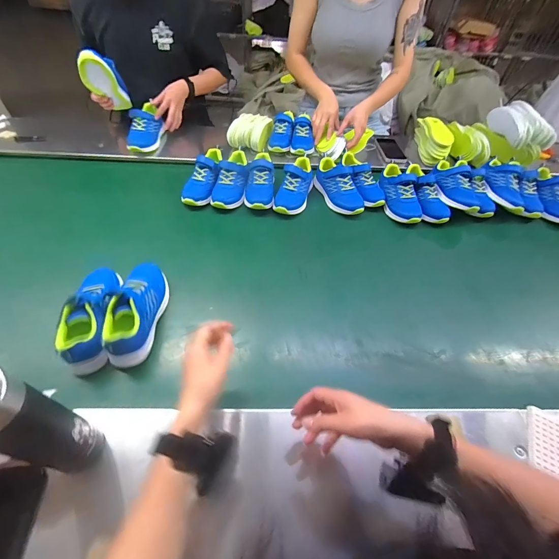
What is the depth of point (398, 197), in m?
0.82
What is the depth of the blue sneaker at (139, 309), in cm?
56.9
